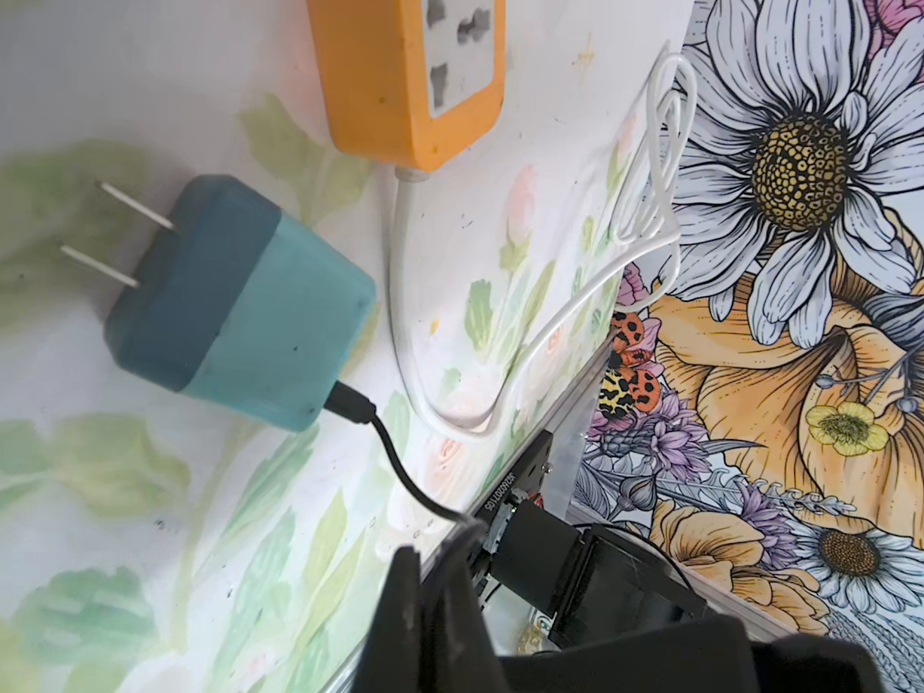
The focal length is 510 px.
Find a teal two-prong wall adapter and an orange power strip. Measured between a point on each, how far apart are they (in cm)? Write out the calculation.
Teal two-prong wall adapter: at (241, 305), depth ≈ 11.3 cm
Orange power strip: at (395, 7), depth ≈ 11.3 cm
Difference in the image plane ≈ 7.1 cm
Depth difference = 11.3 - 11.3 = 0.0 cm
Straight-line distance = √(difference in the image plane² + depth difference²) = √(7.1² + 0.0²) = 7.1 cm
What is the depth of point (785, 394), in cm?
55.7
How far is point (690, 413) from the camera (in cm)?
62.4
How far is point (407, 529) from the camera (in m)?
0.28
